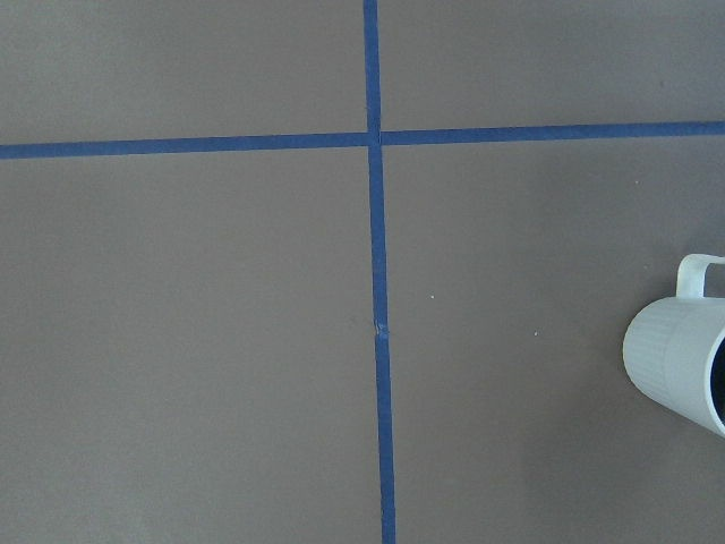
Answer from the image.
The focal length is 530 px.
The surface at (615, 108): less than 30 centimeters from camera? (yes/no)
no
Say the depth of the surface at (125, 356). Round it. Tell me briefly.
Around 37 centimeters.
What distance is the surface at (356, 142) from the camera at? Round it. Tell me briefly.
Roughly 37 centimeters from the viewpoint.
The surface at (270, 146) — depth? Round it. Tell me briefly.
About 37 centimeters.
If I'm looking through this camera, how far away is the surface at (408, 139)? Round it. Tell me briefly.
Maybe 37 centimeters.
Compute the norm of the vector from the surface at (93, 235) to the surface at (125, 356). Round it. Tell me briefly.
About 9 centimeters apart.
